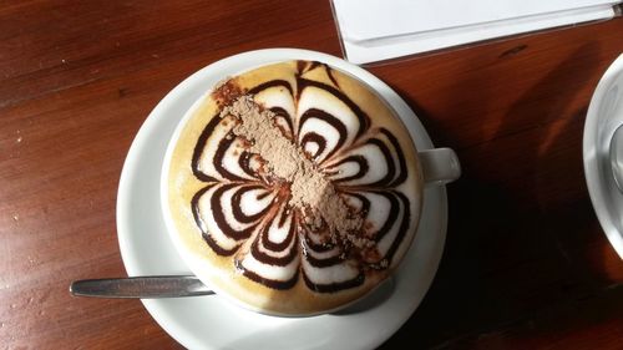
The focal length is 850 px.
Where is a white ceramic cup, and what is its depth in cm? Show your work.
Location: (430, 176)
Endpoints: (168, 228), (460, 173)
Span in the image = √((460 − 168)² + (228 − 173)²) = 297 px
Real span ≈ 12.4 cm
Depth = focal length × real span ÷ span in the image = 850 × 12.4 ÷ 297 = 35.5 cm
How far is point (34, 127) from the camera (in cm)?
41.2
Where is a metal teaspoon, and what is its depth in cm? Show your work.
Location: (141, 287)
Endpoints: (70, 288), (213, 292)
Span in the image = √((213 − 70)² + (292 − 288)²) = 143 px
Real span ≈ 6.0 cm
Depth = focal length × real span ÷ span in the image = 850 × 6.0 ÷ 143 = 35.7 cm
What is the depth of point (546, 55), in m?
0.44
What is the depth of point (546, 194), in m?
0.42
